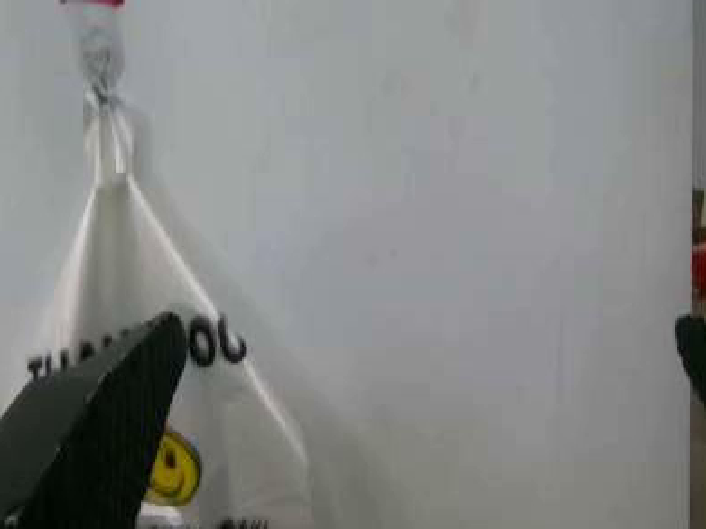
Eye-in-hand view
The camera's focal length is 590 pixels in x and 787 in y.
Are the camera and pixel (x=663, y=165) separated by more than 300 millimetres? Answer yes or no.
yes

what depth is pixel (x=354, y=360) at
approx. 547 millimetres

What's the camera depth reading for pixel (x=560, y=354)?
approx. 537 millimetres

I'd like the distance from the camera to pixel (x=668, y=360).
approx. 536 millimetres

